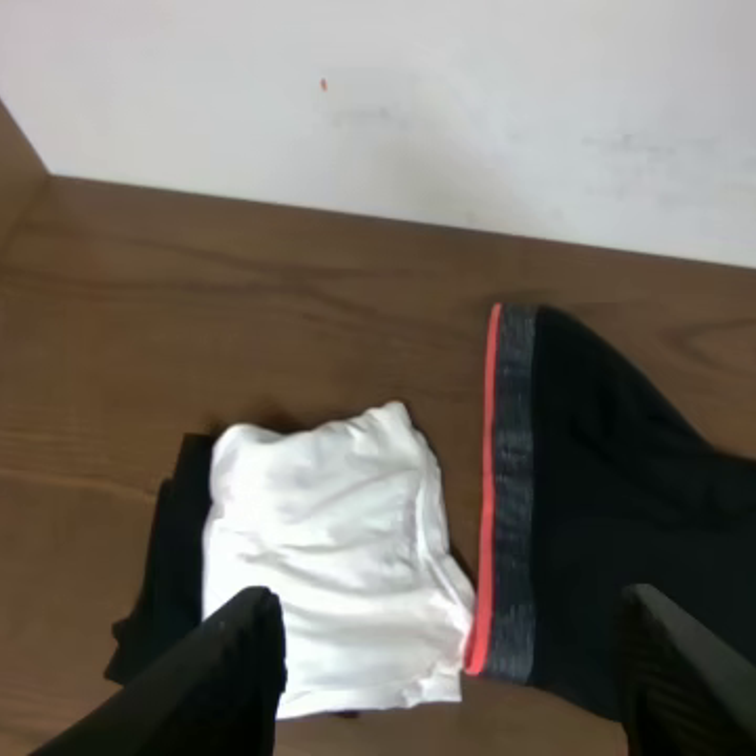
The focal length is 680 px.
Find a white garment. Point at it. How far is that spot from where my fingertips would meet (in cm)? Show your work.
Where the fingertips would meet: pixel (442, 618), depth ≈ 9.5 cm
White garment: pixel (326, 521), depth ≈ 52.5 cm
Forward = object depth − fingertip depth = 52.5 − 9.5 = 43.0 cm
Right of the fingertips ≈ -9.3 cm
Down from the fingertips ≈ 7.7 cm
Distance = √(forward² + right² + down²) = √(43.0² + (-9.3)² + 7.7²) = 44.7 cm
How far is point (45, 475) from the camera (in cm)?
61.4
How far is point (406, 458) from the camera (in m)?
0.588
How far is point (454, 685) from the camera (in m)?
0.525
